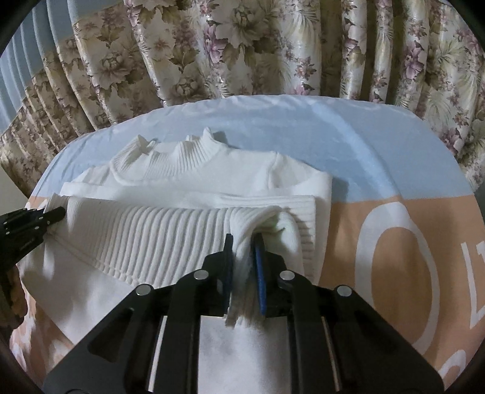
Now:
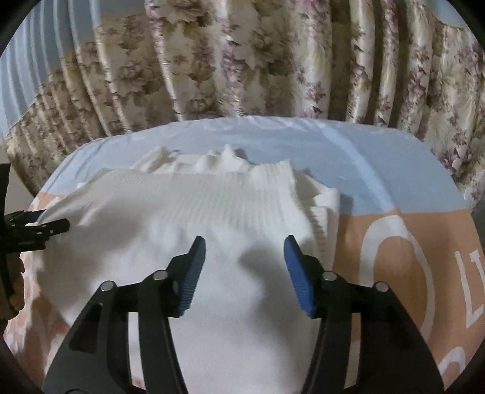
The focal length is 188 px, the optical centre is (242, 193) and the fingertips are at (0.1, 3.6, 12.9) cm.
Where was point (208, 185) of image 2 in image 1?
[183, 176]
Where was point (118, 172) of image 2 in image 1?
[99, 168]
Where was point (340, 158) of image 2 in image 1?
[332, 137]
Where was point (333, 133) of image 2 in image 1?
[324, 110]
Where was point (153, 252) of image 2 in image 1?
[133, 251]
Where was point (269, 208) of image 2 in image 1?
[245, 199]
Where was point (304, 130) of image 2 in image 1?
[292, 108]
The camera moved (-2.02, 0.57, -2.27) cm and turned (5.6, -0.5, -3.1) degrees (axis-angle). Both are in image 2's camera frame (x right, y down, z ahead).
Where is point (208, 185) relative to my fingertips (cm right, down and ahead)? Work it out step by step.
Match in image 1: (183, 176)
Lens distortion: too large to triangulate
Depth ≈ 22.7 cm
Right of the camera = (x - centre x) * depth / focal length = (208 - 242) * 22.7 / 188 = -4.1 cm
Down from the camera = (y - centre y) * depth / focal length = (185 - 193) * 22.7 / 188 = -1.0 cm
Offset = (right, down, depth) - fingertips = (-4.1, -1.0, 22.7) - (0.1, 3.6, 12.9) = (-4.2, -4.6, 9.8) cm
Between the fingers? no
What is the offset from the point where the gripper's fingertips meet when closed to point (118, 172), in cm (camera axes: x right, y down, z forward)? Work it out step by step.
Match in image 1: (99, 168)
Lens distortion: too large to triangulate
Depth ≈ 27.0 cm
Right of the camera ≈ -21.3 cm
Down from the camera ≈ -3.6 cm
Offset = (right, down, depth) - fingertips = (-21.3, -3.6, 27.0) - (0.1, 3.6, 12.9) = (-21.4, -7.2, 14.1) cm
Between the fingers? no
